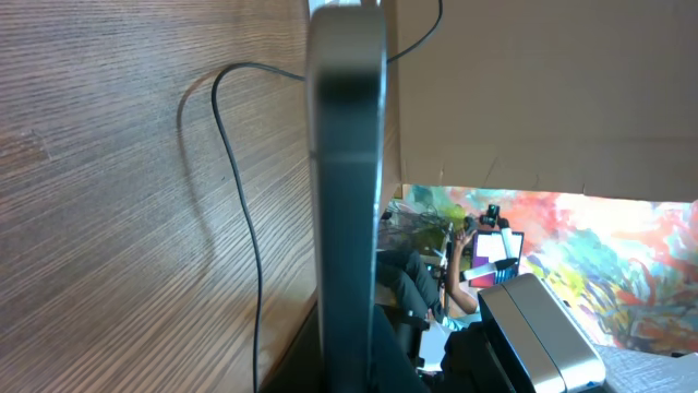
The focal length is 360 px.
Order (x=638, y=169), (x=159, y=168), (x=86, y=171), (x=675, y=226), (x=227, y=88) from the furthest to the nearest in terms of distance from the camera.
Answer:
(x=675, y=226) → (x=638, y=169) → (x=227, y=88) → (x=159, y=168) → (x=86, y=171)

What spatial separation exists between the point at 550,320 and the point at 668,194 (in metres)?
0.88

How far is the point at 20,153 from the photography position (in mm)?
185

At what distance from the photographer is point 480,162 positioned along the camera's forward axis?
2.865 feet

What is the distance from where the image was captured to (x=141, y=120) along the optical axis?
9.70 inches

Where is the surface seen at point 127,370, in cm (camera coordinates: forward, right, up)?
(25.6, -16.3, -12.6)

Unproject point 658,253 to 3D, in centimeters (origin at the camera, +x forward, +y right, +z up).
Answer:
(210.3, 185.6, -33.7)

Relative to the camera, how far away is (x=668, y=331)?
7.393 ft

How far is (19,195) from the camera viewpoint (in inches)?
7.33

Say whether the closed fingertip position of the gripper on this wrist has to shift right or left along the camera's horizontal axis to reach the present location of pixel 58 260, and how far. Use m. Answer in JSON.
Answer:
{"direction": "left", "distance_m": 0.171}

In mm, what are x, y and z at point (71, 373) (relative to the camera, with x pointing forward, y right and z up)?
(220, -175, -111)

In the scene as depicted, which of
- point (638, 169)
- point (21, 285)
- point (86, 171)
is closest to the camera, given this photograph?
point (21, 285)

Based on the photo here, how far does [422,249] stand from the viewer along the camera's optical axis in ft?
7.43

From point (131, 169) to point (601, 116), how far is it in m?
0.85

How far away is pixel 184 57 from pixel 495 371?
0.972 feet

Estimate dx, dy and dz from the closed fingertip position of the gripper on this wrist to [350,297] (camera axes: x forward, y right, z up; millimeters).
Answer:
(-37, 1, 17)

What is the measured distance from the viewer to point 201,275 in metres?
0.31

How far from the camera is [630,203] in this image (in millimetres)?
2049

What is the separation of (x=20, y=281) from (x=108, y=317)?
0.202 feet

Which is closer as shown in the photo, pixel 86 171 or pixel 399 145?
pixel 86 171

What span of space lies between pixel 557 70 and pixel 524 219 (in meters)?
1.75

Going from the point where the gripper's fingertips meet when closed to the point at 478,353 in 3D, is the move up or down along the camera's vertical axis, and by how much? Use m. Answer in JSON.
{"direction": "down", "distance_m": 0.042}

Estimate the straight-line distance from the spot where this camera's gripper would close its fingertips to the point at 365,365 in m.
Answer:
0.03

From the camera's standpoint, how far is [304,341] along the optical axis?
0.07 meters

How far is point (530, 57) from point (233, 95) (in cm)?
66.2

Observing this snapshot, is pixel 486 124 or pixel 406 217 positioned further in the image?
pixel 406 217
